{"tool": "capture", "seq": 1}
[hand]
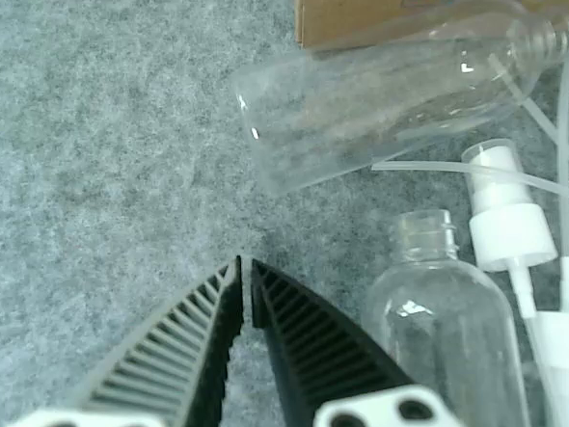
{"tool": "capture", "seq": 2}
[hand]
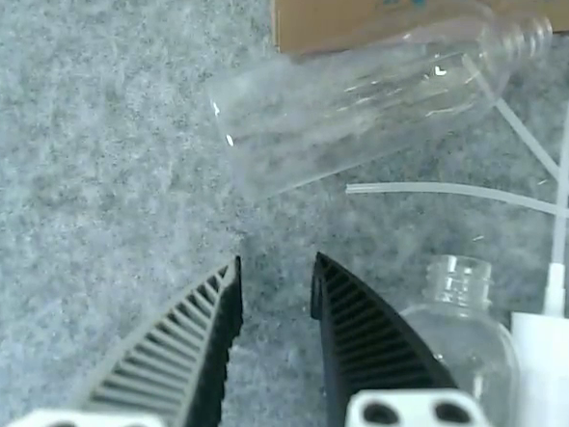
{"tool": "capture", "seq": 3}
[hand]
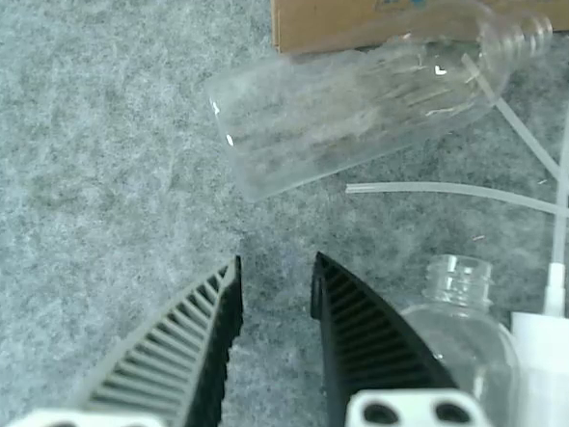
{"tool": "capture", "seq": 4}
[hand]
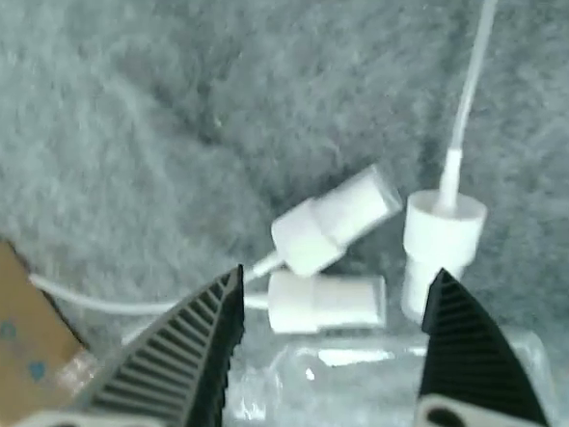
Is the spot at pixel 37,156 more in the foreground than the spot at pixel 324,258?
No
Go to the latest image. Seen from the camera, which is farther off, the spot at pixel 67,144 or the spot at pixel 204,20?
The spot at pixel 67,144
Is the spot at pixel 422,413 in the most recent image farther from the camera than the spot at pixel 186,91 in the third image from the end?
No
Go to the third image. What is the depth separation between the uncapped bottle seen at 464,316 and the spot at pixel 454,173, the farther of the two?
Roughly 1.2 inches
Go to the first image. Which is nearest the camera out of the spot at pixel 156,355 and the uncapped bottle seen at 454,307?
The spot at pixel 156,355
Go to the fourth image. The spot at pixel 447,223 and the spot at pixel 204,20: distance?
Roughly 4.2 inches
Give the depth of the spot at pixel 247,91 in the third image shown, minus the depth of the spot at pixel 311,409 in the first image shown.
3.7 inches
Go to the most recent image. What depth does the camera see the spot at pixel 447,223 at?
Roughly 5.0 inches
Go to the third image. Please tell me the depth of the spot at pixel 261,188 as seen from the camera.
Roughly 6.7 inches
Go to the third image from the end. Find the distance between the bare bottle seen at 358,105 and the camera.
Roughly 6.3 inches
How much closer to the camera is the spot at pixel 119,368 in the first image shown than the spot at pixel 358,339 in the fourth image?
3.3 inches
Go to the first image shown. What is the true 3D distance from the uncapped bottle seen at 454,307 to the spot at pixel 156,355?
Roughly 3.8 inches
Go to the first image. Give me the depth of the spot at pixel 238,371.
Roughly 7.0 inches
